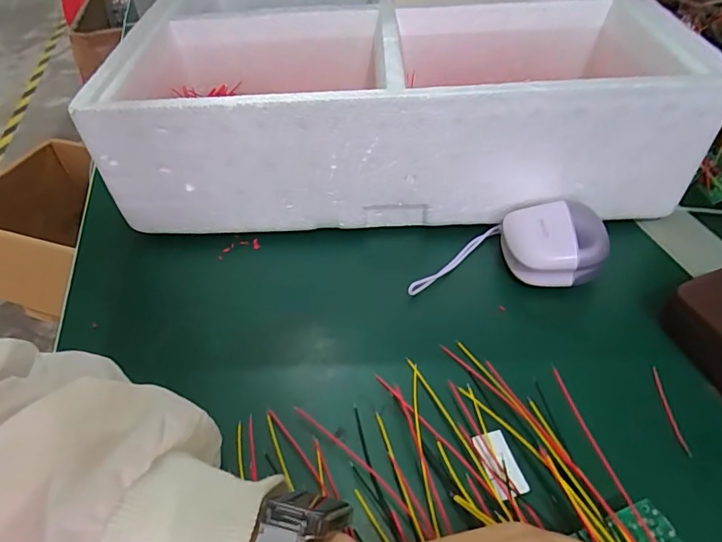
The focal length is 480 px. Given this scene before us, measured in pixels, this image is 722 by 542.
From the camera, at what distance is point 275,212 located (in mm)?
333

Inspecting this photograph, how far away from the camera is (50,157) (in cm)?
124.0

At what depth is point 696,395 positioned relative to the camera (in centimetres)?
25.7

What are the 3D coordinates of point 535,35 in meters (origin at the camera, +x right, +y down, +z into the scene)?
(0.147, -0.199, 0.400)

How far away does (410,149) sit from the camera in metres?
0.295

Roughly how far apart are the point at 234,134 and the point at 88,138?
90 millimetres

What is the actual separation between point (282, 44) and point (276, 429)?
315 mm

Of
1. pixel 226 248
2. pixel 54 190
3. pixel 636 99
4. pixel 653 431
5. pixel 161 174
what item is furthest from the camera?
pixel 54 190

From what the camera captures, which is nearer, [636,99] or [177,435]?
[177,435]

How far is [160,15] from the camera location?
0.388 metres

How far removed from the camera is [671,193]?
0.322m

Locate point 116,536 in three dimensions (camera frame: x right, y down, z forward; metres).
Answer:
(-0.084, 0.091, 0.169)

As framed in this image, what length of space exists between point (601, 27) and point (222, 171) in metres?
0.328

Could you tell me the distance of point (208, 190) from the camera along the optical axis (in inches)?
12.63

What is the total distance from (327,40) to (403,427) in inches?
12.27

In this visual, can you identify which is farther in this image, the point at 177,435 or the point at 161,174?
the point at 161,174

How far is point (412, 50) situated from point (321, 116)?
175mm

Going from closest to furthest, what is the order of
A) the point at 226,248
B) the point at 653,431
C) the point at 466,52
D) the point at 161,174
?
the point at 653,431, the point at 161,174, the point at 226,248, the point at 466,52

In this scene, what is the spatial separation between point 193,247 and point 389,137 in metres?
0.169

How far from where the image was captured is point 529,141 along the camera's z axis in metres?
0.293

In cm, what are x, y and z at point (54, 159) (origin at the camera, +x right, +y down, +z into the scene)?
(-81.0, -29.6, 124.4)

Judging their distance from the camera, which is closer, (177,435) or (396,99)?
(177,435)

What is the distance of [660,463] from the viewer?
236 mm
